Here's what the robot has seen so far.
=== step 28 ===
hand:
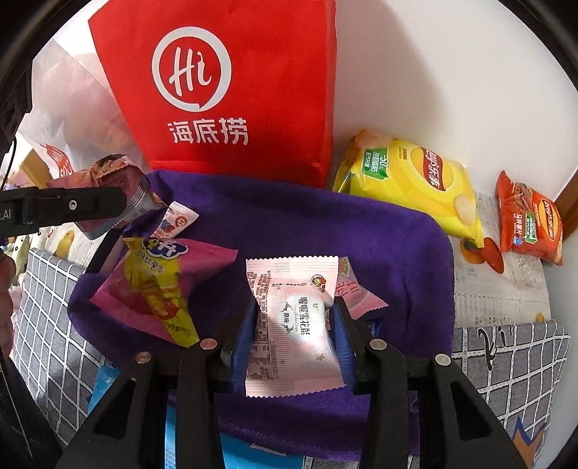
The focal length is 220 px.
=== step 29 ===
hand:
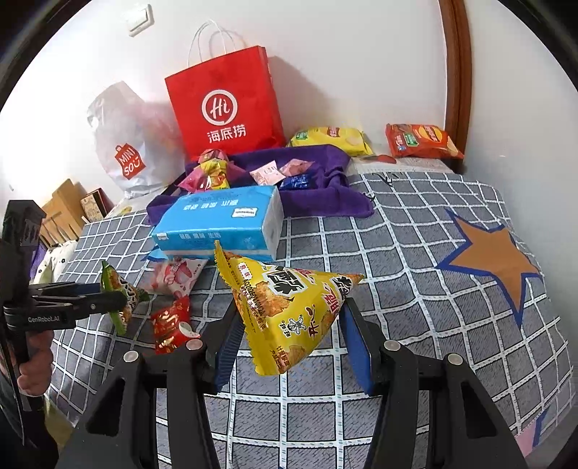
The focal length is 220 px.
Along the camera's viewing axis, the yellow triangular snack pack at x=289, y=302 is 9 centimetres out.
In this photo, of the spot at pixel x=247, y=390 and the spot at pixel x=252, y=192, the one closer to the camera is the spot at pixel x=247, y=390.
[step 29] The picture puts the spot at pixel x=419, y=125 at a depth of 44 centimetres.
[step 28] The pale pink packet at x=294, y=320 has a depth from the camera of 10 centimetres.
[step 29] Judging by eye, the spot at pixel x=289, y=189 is 34 centimetres from the camera.
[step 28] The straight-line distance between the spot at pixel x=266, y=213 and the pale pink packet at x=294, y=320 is 14 centimetres.
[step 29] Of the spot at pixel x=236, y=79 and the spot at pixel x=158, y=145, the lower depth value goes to the spot at pixel x=236, y=79.
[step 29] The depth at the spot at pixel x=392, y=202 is 30 centimetres.
